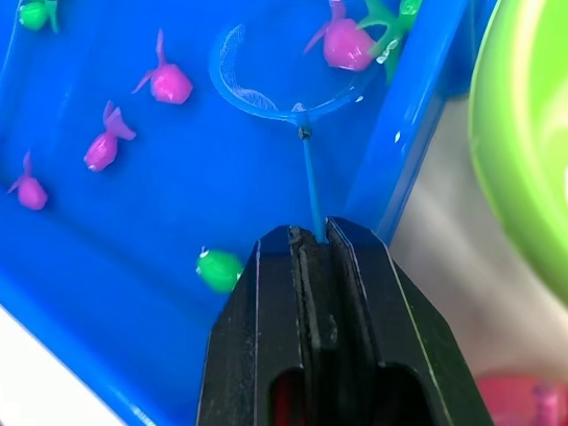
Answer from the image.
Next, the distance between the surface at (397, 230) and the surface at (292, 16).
10.3 cm
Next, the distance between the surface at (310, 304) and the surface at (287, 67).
13.6 cm
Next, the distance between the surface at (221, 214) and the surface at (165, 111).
6.5 cm
